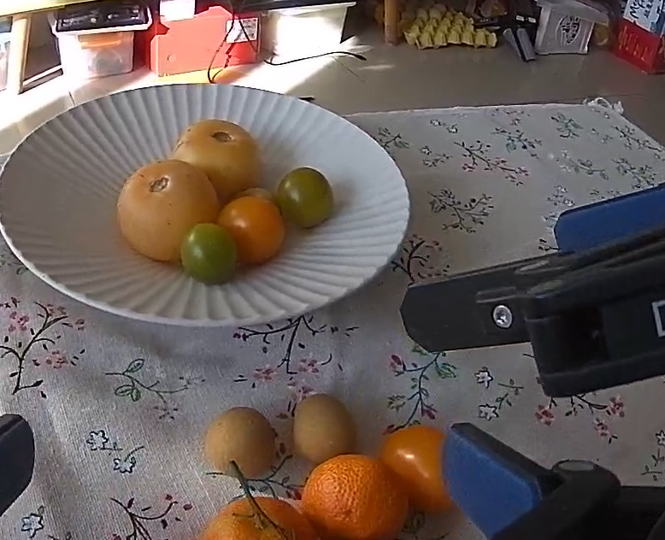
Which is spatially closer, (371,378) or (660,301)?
(660,301)

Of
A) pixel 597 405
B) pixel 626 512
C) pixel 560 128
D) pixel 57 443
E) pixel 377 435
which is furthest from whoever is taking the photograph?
pixel 560 128

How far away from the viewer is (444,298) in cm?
15.5

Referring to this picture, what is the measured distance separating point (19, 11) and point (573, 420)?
1085 mm

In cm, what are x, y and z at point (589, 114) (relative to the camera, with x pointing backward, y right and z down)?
(-56.1, 24.8, -14.5)

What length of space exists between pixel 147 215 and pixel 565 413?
0.705 feet

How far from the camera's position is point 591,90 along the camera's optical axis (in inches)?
59.70

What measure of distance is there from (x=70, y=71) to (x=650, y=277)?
1238 mm

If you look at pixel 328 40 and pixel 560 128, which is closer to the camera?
pixel 560 128

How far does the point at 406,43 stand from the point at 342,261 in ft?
4.380

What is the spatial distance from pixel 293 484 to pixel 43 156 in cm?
21.7

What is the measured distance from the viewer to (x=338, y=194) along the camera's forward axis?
344 millimetres

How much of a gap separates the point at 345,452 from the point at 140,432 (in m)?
0.081

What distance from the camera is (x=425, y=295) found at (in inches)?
6.29

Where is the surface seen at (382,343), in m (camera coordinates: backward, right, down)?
(-0.289, 0.023, 0.033)

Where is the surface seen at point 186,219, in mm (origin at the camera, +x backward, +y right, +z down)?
(-289, -67, -24)

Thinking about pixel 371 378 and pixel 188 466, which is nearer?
pixel 188 466

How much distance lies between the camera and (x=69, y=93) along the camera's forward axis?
1.097m

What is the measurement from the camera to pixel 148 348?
0.268m

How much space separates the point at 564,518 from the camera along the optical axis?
7.9cm

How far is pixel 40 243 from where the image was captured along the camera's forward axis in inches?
10.39

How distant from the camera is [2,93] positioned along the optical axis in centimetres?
107.1

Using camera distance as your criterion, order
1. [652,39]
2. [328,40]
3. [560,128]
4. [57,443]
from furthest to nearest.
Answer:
[652,39] → [328,40] → [560,128] → [57,443]
